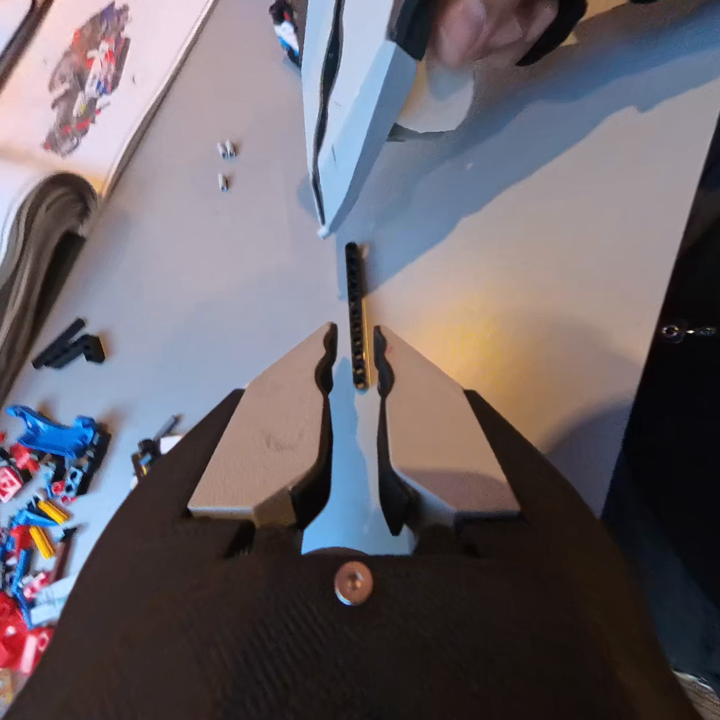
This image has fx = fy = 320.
In this photo, does the spot at pixel <222, 461> lie less than 3.1 cm from the point the shot was taken from? (Y/N)
Answer:
N
Estimate the true distance between the black L-beam at <68, 347> and the grey table at <222, 285>.
Answer:
11.8 cm
camera to the black L-beam at <68, 347> distance pls
Answer:
22.1 cm
Tell me if the long black beam at <356, 314> is nearer to the camera than 39 cm. (Y/N)
Answer:
Y
How far does the camera sit from the partly built model at <284, 27>?
Answer:
21.9 cm
How far away from the viewer does the grey table at <222, 285> sit?
Answer:
21.4 cm
What's the camera depth reading for the open instruction booklet at <81, 73>?
Answer:
28.7 cm
How far are the partly built model at <284, 27> and the open instruction booklet at <81, 73> from each other?
Answer:
21.4 cm
